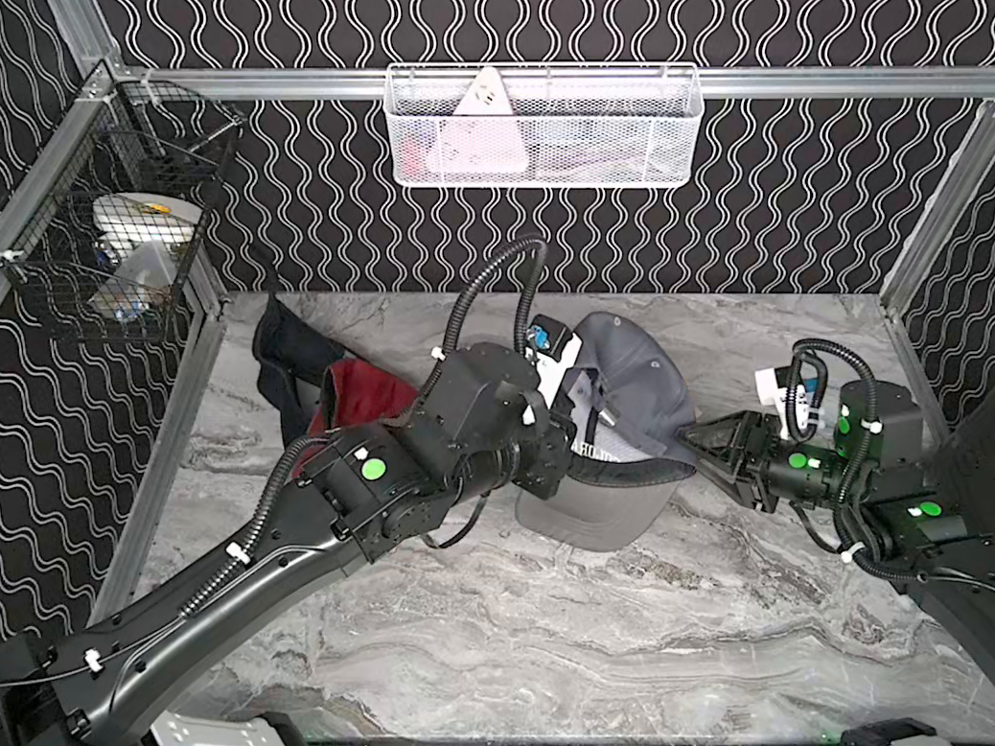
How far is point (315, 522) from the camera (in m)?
0.45
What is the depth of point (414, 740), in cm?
80.7
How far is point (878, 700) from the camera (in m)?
0.83
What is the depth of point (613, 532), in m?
0.75
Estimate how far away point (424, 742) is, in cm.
80.6
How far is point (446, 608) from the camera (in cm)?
89.8
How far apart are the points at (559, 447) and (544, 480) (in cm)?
3.4
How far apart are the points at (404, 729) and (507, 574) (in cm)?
21.7
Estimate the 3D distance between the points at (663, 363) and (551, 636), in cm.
37.2
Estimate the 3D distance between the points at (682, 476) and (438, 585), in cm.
36.2
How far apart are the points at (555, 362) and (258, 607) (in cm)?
29.0
